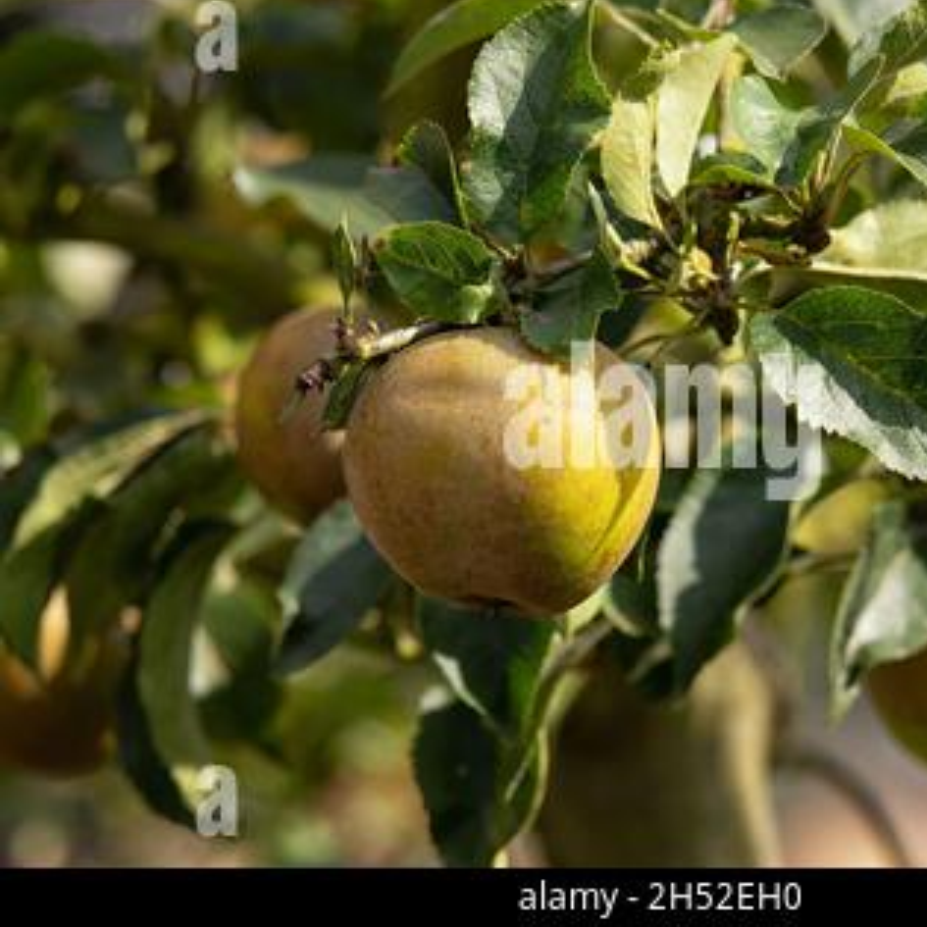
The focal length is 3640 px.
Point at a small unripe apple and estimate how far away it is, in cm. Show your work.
Location: (501, 469)
Opposite edges: (345, 437), (651, 501)
Apparent size = sqrt((651 - 345)^2 + (501 - 437)^2) = 313 px
Actual size: about 6.6 cm
Distance = focal length * actual size / apparent size = 3640 * 6.6 / 313 = 76.8 cm
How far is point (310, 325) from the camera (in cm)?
91.6
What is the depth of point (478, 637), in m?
0.877
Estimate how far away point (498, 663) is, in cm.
87.4
